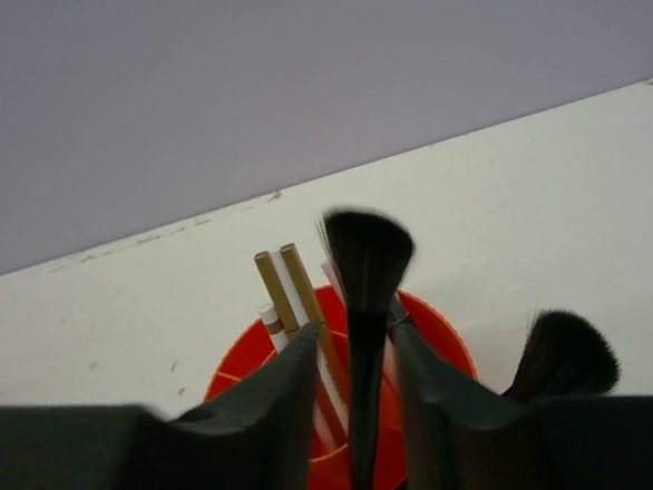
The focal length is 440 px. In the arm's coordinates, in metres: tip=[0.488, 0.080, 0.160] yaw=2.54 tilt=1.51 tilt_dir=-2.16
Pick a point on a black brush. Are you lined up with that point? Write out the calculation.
Black brush: pixel (366, 262)
Spot straight below the gripper: (431, 464)
Offset right in the picture ≈ 0.012 m (as if seen from straight overhead; perspective puts the point's pixel left of the landing spot)
Offset up in the picture ≈ 0.006 m
Picture right, in the arm's axes = (cos(yaw), sin(yaw)) = (cos(2.54), sin(2.54)) = (-0.824, 0.566)
Picture up, in the arm's axes = (-sin(yaw), cos(yaw)) = (-0.566, -0.824)
Move = offset right × picture right + offset up × picture up = 0.012 × (-0.824, 0.566) + 0.006 × (-0.566, -0.824) = (-0.013, 0.002) m
Goal = tip + move = (0.488, 0.080) + (-0.013, 0.002) = (0.475, 0.082) m
Length of the move = √((-0.013)² + 0.002²) = 0.013 m
Lined up (within 0.02 m)? 0.013 < 0.02, so yes
